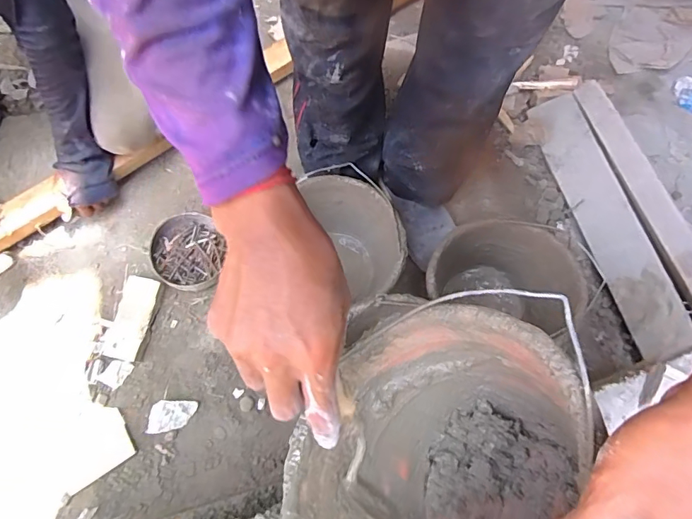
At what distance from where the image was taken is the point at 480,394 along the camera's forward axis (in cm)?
43.4

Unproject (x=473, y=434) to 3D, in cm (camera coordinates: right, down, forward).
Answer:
(11.8, 16.3, 42.9)

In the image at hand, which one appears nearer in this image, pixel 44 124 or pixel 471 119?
pixel 471 119

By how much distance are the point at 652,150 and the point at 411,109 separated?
1.965ft

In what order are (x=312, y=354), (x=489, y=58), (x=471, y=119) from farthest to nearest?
(x=471, y=119), (x=489, y=58), (x=312, y=354)

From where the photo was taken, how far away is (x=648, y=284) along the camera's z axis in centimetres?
82.2

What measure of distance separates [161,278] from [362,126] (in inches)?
17.12

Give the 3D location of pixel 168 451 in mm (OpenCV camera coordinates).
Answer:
(-293, 317, 767)

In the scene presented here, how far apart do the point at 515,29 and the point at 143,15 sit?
456mm

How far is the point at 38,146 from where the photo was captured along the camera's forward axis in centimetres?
93.7

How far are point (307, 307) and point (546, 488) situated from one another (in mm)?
283

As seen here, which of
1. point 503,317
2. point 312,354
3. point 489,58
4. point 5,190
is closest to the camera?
point 312,354

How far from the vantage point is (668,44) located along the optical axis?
1042mm

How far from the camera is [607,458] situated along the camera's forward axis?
221mm

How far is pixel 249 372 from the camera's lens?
31.0 centimetres

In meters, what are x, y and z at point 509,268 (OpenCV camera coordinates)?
(0.285, 0.016, 0.808)

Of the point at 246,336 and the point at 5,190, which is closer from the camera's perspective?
the point at 246,336

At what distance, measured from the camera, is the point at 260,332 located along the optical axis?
284 millimetres

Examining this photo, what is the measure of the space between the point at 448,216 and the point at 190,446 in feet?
2.013

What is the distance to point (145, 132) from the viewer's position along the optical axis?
32.44 inches

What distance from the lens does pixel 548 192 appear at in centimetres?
94.1

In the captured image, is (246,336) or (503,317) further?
(503,317)

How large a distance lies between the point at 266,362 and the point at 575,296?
2.057ft
